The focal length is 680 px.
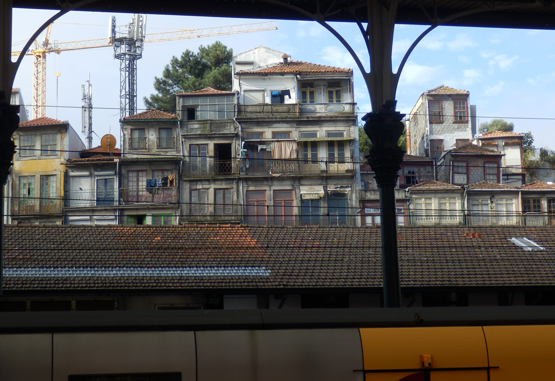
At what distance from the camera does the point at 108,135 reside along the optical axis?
46.8 meters

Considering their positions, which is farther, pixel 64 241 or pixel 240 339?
pixel 64 241

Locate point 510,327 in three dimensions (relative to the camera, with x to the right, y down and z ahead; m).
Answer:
(3.24, 1.90, 9.46)

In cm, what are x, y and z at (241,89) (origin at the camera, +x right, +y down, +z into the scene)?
(-248, -698, 4700)

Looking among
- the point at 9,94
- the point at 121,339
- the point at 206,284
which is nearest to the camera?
the point at 121,339

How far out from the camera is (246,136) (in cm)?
4530

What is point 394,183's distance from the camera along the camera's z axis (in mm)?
11856

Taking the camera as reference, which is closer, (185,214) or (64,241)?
(64,241)

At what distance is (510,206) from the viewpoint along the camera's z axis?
46.6 metres

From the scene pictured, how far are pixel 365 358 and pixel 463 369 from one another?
4.47 feet

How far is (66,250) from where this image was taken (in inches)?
855

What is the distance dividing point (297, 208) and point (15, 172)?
62.1 ft

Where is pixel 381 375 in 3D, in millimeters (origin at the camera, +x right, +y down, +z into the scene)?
(1367, 2427, 8916)

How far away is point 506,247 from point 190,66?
4768 centimetres

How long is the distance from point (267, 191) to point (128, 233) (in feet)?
68.5

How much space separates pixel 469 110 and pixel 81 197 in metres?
31.8

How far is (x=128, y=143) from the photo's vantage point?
45662 millimetres

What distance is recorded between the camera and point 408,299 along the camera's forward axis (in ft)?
68.3

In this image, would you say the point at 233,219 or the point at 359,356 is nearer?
the point at 359,356

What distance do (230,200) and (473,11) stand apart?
32.3 metres

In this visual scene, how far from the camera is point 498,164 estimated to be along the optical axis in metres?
50.6

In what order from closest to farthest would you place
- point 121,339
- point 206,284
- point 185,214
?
point 121,339
point 206,284
point 185,214

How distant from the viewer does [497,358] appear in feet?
30.0
